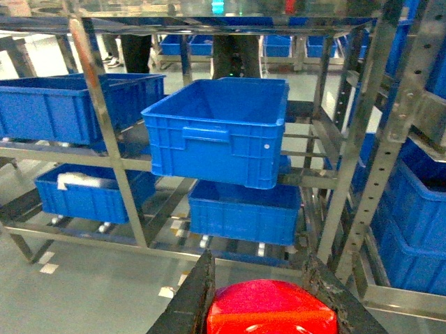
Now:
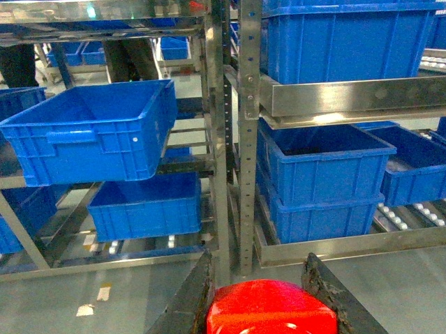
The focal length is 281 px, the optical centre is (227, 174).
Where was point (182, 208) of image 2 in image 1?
[280, 218]
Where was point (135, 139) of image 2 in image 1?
[266, 146]
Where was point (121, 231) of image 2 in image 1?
[214, 228]
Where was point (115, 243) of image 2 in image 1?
[206, 237]
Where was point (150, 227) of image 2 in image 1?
[242, 230]
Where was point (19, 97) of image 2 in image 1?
[145, 84]
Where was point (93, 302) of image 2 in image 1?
[174, 286]
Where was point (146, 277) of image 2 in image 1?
[226, 277]
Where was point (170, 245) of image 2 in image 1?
[260, 253]
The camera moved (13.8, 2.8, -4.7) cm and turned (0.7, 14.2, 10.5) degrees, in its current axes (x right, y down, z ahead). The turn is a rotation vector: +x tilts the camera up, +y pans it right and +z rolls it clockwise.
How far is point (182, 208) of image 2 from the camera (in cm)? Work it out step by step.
In image 1: (280, 218)
Lens distortion: small
Without the rotation = (280, 218) rotated by (-0.7, -14.2, -10.5) degrees = (217, 217)
Shift in x = 217 - 182 = 35 px
Pixels from centre = 217 - 227 = -10 px
Depth = (focal length · move right - pixels from centre · move ahead) / shift = (281 · 13.8 - (-10) · (-4.7)) / 35 = (3877.8 - 47) / 35 = 3830.8 / 35 = 109.5 cm
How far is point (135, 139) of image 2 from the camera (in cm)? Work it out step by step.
In image 1: (266, 146)
Lens distortion: small
Without the rotation = (266, 146) rotated by (-0.7, -14.2, -10.5) degrees = (191, 149)
Shift in x = 191 - 135 = 56 px
Pixels from centre = 191 - 227 = -36 px
Depth = (focal length · move right - pixels from centre · move ahead) / shift = (281 · 13.8 - (-36) · (-4.7)) / 56 = (3877.8 - 169.2) / 56 = 3708.6 / 56 = 66.2 cm
